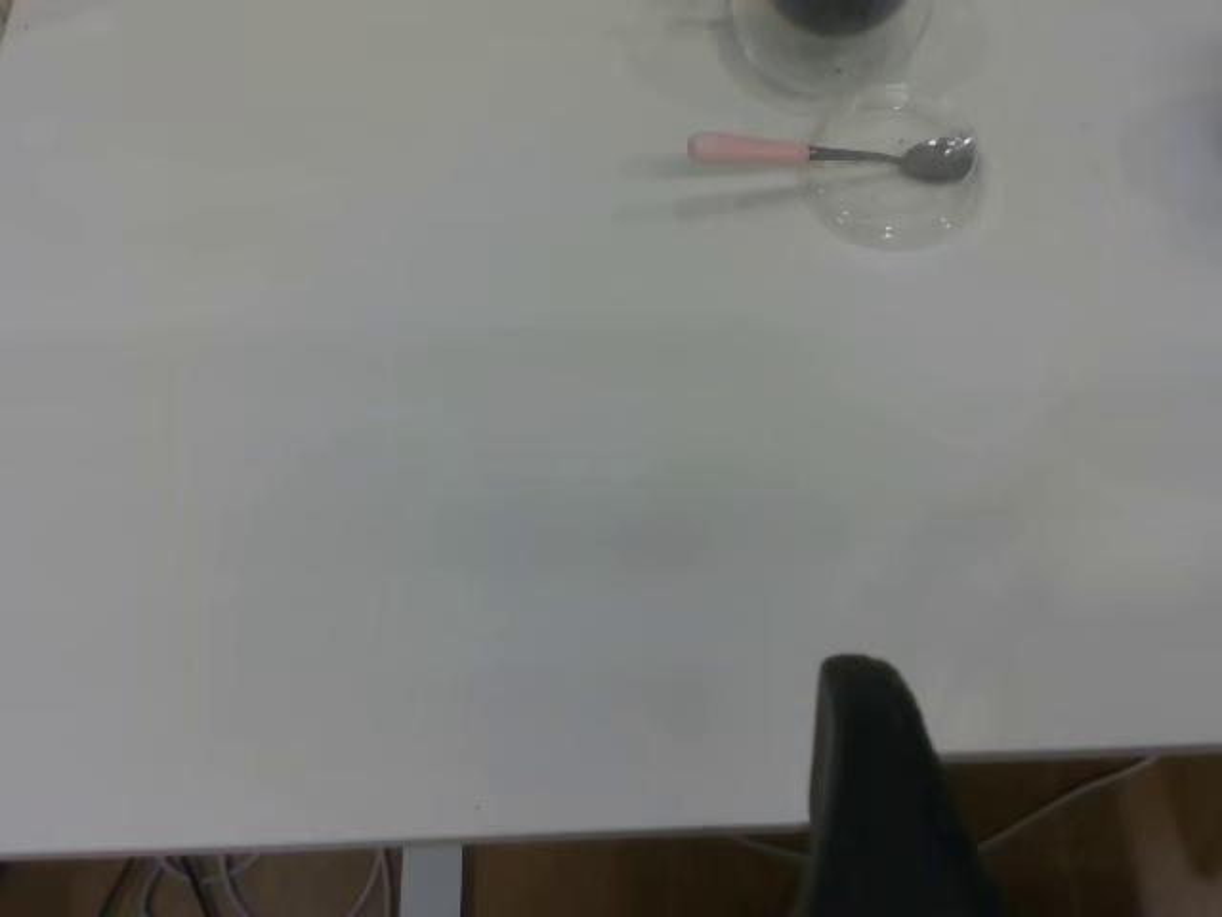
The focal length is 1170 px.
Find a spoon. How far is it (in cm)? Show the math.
Pixel: (948, 157)
Edge pixels: (690, 156), (972, 160)
Apparent size = √((972 − 690)² + (160 − 156)²) = 282 px
Physical size ≈ 13.6 cm
Depth = focal length × physical size ÷ apparent size = 1170 × 13.6 ÷ 282 = 56.4 cm
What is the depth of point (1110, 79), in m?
0.591
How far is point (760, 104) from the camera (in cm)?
59.2
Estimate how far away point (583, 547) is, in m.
0.493
